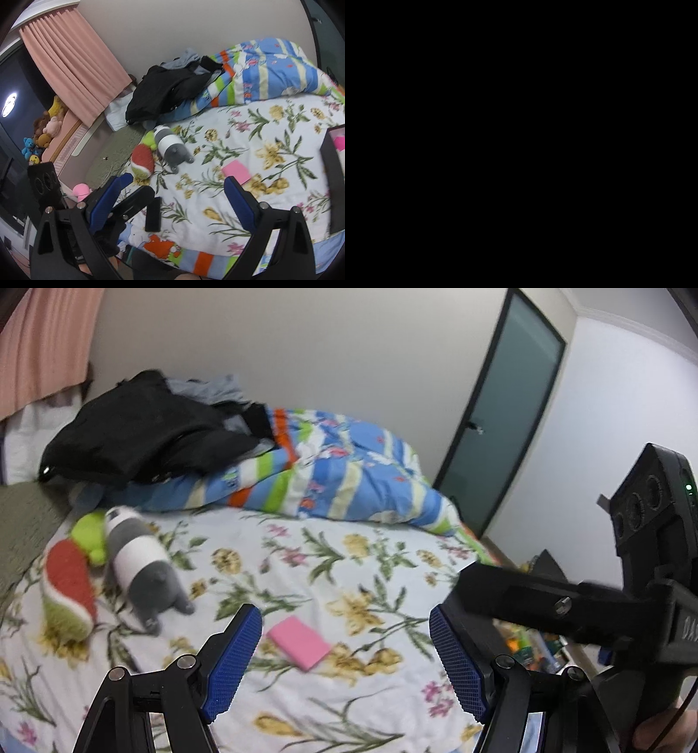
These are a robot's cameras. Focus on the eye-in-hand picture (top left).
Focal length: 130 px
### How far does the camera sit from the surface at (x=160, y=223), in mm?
Approximately 447 millimeters.

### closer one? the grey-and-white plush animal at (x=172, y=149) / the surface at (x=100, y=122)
That's the grey-and-white plush animal at (x=172, y=149).

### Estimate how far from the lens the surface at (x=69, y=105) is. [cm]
78.3 centimeters or so.

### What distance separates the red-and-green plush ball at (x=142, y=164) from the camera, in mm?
Estimated at 608 millimeters.

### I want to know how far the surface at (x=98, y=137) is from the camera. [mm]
Estimated at 1092 millimeters.

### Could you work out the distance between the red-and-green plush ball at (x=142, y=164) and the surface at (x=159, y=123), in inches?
16.9 inches or so.

